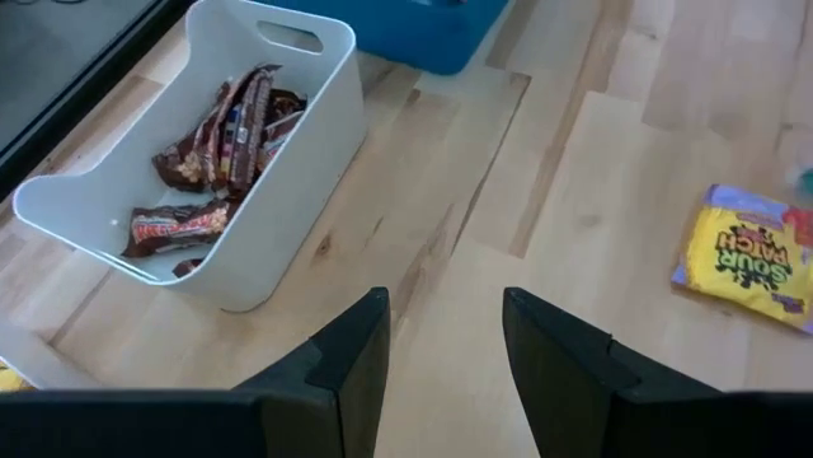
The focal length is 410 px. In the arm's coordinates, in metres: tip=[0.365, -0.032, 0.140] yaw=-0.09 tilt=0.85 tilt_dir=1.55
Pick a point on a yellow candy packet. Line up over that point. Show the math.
Yellow candy packet: pixel (743, 265)
Where the gripper would land: (446, 387)
Gap right in the image ≈ 0.175 m
Gap up in the image ≈ 0.062 m
Image right, in the arm's axes = (cos(yaw), sin(yaw)) = (cos(-0.09), sin(-0.09)) = (0.996, -0.090)
Image up, in the arm's axes = (-sin(yaw), cos(yaw)) = (0.090, 0.996)
Move = gap right * image right + gap up * image up = 0.175 * (0.996, -0.090) + 0.062 * (0.090, 0.996) = (0.180, 0.046) m
New position = tip + move = (0.365, -0.032) + (0.180, 0.046) = (0.545, 0.014) m
Distance to move = sqrt(0.180^2 + 0.046^2) = 0.186 m
Lined up already (within 0.02 m)? 0.186 >= 0.02, so no
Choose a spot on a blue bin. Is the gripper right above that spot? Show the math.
Blue bin: pixel (424, 33)
Where the gripper would land: (446, 387)
Gap right in the image ≈ -0.007 m
Gap up in the image ≈ 0.245 m
Image right, in the arm's axes = (cos(yaw), sin(yaw)) = (cos(-0.09), sin(-0.09)) = (0.996, -0.090)
Image up, in the arm's axes = (-sin(yaw), cos(yaw)) = (0.090, 0.996)
Move = gap right * image right + gap up * image up = -0.007 * (0.996, -0.090) + 0.245 * (0.090, 0.996) = (0.015, 0.245) m
New position = tip + move = (0.365, -0.032) + (0.015, 0.245) = (0.380, 0.213) m
Distance to move = sqrt(0.015^2 + 0.245^2) = 0.245 m
Lined up (within 0.02 m)? 0.245 >= 0.02, so no
